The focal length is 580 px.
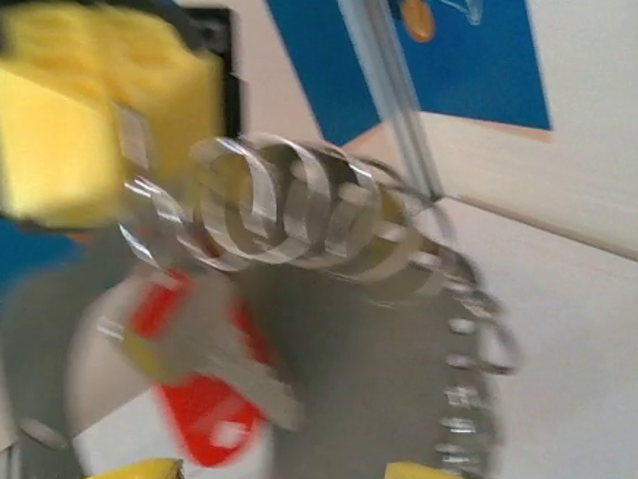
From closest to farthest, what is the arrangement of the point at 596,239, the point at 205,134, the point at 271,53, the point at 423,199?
the point at 205,134, the point at 596,239, the point at 271,53, the point at 423,199

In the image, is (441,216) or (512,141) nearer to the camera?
(512,141)

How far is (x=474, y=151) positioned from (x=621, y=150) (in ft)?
0.763

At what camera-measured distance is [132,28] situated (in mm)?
141

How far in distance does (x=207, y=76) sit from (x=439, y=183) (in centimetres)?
83.0

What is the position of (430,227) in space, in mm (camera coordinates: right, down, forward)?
(157, -15, 832)

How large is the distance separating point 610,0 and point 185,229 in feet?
1.760

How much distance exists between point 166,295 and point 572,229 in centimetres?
69.5

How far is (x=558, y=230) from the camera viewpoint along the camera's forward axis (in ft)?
2.426

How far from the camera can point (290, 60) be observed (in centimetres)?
80.3

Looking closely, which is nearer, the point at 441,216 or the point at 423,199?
the point at 441,216

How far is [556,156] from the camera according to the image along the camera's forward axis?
0.676 meters

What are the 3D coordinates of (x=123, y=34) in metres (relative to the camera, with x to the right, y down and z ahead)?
(-0.047, -0.049, 0.137)

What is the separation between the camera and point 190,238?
10.7 cm

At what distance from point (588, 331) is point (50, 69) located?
563 mm

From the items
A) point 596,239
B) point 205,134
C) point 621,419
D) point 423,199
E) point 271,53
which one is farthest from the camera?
point 423,199

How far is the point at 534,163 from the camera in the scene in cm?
71.5

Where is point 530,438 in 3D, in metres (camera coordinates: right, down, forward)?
(0.179, 0.169, 0.490)

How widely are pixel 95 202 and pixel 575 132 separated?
0.616m

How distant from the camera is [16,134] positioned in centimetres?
11.5

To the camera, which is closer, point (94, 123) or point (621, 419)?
point (94, 123)

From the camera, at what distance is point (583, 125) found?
2.035 feet

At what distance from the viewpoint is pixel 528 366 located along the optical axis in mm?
558
